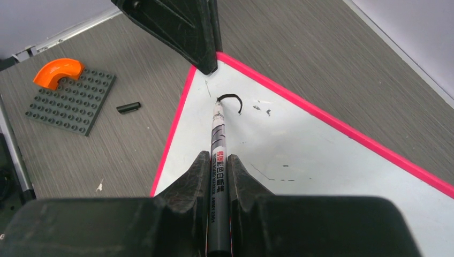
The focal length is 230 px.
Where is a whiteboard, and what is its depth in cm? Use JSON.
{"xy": [308, 156], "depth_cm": 17.5}
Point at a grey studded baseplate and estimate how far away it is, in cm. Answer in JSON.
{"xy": [65, 107], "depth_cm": 42.3}
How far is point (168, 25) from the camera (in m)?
0.17
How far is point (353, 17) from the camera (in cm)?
48.0
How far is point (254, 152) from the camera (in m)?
0.20
